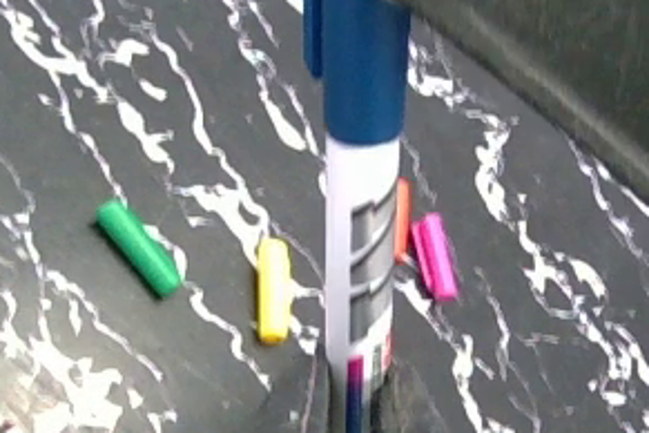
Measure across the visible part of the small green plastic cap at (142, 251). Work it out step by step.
True size ≈ 4.3 cm
Opposite edges: (102, 203), (175, 290)
Size in the image = √((175 - 102)² + (290 - 203)²) = 114 px
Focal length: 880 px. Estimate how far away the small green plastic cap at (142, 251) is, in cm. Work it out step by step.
Distance = focal length · true size / size in the image = 880 · 4.3 / 114 = 33.2 cm
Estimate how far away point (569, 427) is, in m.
0.439
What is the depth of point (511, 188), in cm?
48.6
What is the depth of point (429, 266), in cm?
41.9
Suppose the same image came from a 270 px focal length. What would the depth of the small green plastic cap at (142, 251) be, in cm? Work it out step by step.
Distance = focal length · true size / size in the image = 270 · 4.3 / 114 = 10.2 cm
